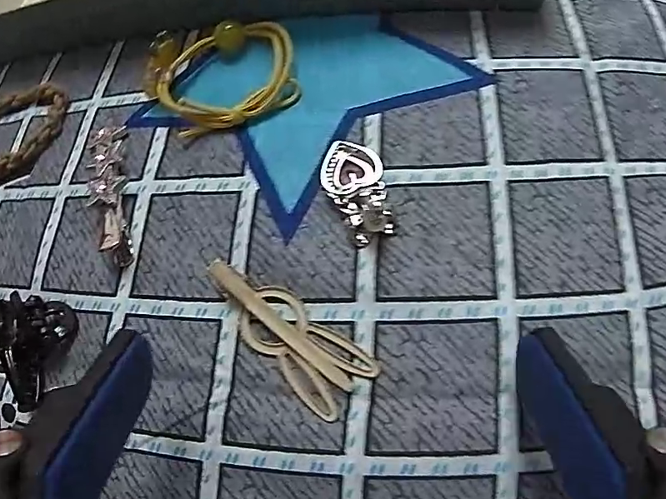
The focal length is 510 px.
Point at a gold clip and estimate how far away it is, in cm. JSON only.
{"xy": [292, 339], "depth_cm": 13.7}
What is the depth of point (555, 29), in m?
0.177
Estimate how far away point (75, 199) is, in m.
0.177
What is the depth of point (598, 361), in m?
0.120
